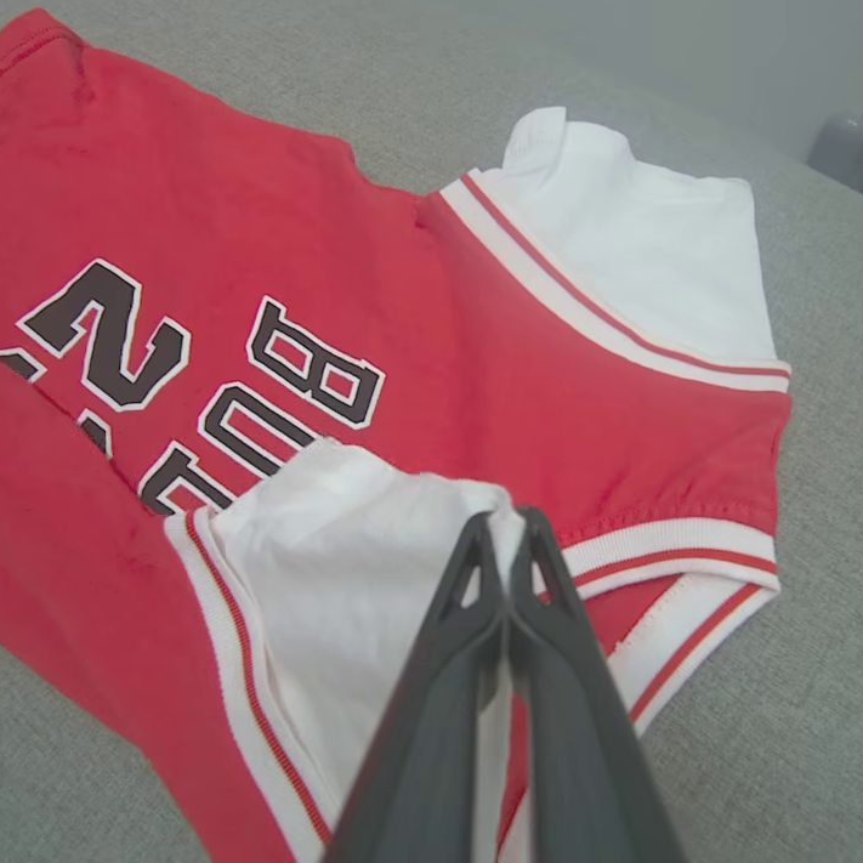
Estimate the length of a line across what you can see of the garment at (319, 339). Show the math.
Real size ≈ 27.5 cm
Opposite edges: (17, 653), (541, 110)
Apparent size = √((541 − 17)² + (653 − 110)²) = 755 px
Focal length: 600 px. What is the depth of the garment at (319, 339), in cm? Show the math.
Distance from the camera = focal length × real size / apparent size = 600 × 27.5 / 755 = 21.9 cm
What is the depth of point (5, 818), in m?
0.17
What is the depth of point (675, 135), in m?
0.30
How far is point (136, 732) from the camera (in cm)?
17.3
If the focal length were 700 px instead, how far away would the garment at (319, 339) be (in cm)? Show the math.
Distance from the camera = focal length × real size / apparent size = 700 × 27.5 / 755 = 25.5 cm
